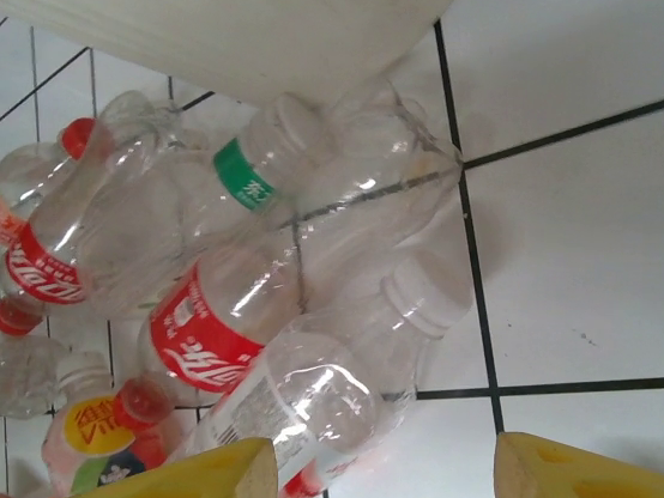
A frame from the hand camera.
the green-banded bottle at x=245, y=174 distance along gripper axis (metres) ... 0.159
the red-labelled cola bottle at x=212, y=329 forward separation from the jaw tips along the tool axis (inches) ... 4.5
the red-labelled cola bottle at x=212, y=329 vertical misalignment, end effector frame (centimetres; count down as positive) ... 4.0
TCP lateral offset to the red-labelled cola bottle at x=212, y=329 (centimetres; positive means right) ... -7.5
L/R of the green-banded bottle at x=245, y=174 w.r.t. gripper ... left
